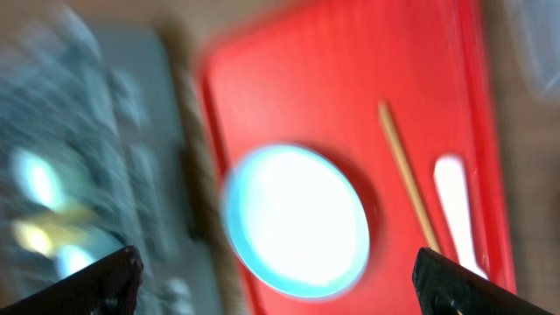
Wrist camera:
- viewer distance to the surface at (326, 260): 338 mm
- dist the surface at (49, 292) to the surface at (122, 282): 23 mm
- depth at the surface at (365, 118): 287 mm
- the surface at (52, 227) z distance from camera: 466 mm
